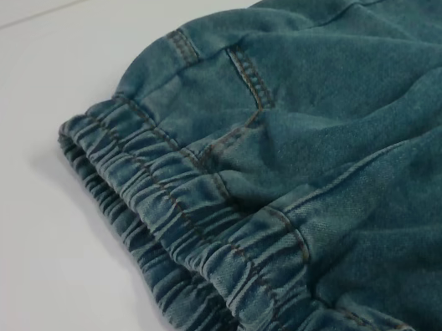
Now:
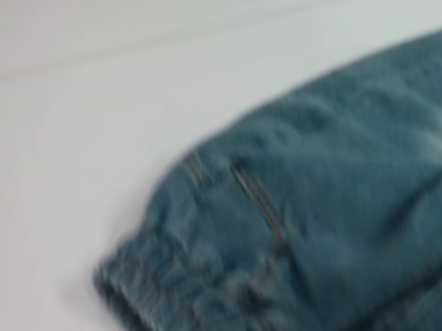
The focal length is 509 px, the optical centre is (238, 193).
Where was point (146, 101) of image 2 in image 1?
[148, 26]
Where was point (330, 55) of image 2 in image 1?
out of view
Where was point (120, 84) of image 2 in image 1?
[118, 9]
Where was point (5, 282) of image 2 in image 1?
[5, 234]
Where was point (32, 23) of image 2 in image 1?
out of view
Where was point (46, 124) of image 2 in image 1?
[39, 60]
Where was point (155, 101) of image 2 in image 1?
[159, 25]
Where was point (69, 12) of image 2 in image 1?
out of view
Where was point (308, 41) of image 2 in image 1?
out of view
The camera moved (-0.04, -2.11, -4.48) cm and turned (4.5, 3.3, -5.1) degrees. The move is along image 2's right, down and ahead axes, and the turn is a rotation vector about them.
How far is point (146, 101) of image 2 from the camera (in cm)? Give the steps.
Match in image 1: (148, 26)
Lens distortion: small
Without the rotation = (148, 26) rotated by (-4.5, -3.3, 5.1) degrees = (133, 59)
Disparity in y = 59 - 101 = -42 px
Pixels from centre = 59 - 193 = -134 px
Depth = (focal length · move down - pixels from centre · move ahead) / disparity = (509 · (-2.11) - (-134) · (-4.48)) / (-42) = (-1073.99 - 600.32) / (-42) = -1674.31 / (-42) = 39.9 cm
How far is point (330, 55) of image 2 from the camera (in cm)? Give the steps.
Match in image 1: out of view, so can't triangulate
Depth ≈ 48.7 cm
